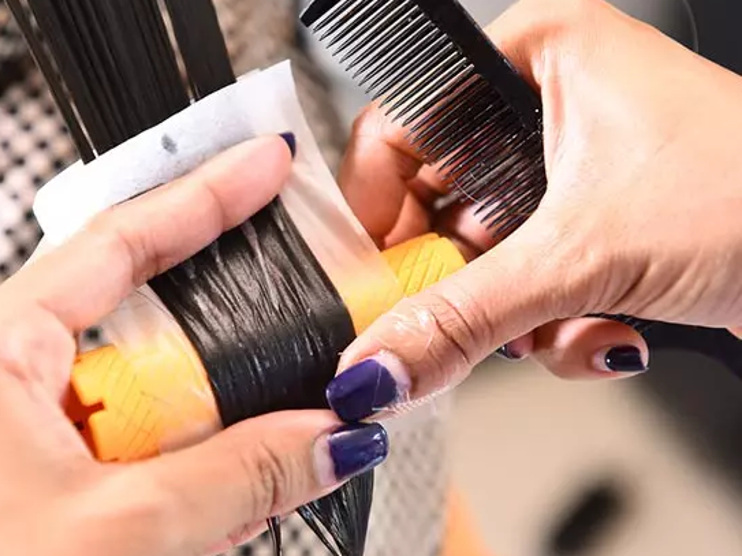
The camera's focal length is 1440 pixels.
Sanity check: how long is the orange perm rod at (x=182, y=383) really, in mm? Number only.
82
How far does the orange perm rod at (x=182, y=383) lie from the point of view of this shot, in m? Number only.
0.28
